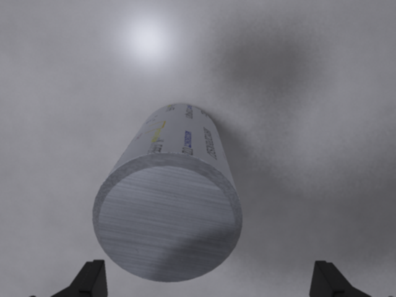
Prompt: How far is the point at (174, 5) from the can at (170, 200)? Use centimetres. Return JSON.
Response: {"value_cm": 15.1}

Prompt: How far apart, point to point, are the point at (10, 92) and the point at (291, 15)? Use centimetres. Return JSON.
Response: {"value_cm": 22.2}

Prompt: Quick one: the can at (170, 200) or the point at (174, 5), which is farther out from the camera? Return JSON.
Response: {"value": "point at (174, 5)"}

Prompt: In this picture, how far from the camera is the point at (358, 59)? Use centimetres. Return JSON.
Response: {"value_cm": 21.6}

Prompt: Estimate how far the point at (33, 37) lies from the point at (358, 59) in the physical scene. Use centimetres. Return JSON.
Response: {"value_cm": 24.6}

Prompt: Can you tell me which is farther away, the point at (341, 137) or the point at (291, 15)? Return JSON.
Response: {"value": "point at (341, 137)"}

